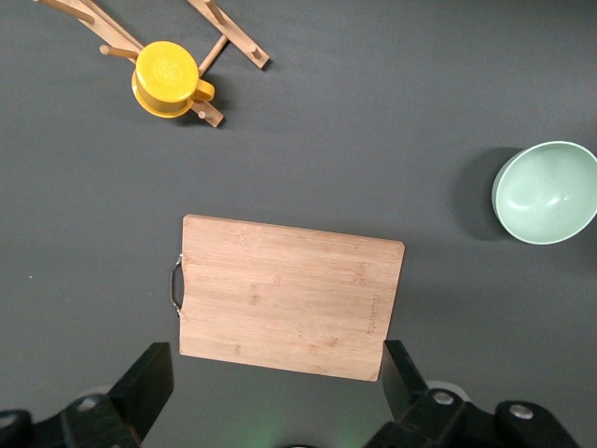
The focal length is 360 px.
<question>In this image, which is closer: the spot at 355,371 or the spot at 120,55?</question>
<answer>the spot at 120,55</answer>
<question>Say which is more distant from the camera: the spot at 495,397 or the spot at 248,35.</question>
<answer>the spot at 495,397</answer>
<question>Please compute the straight-line distance between the spot at 347,193 and the spot at 355,371.</question>
<answer>0.290 m</answer>
<question>how far away is the spot at 338,14 from the spot at 248,35</question>
<answer>0.122 m</answer>
<question>I'm wondering how far the spot at 495,397 is from the spot at 84,245.</question>
<answer>0.719 m</answer>
<question>What's the depth of the spot at 338,14 in this frame?</question>
<answer>0.472 m</answer>
<question>How far does the camera sit from the spot at 347,193?</question>
<answer>0.530 m</answer>
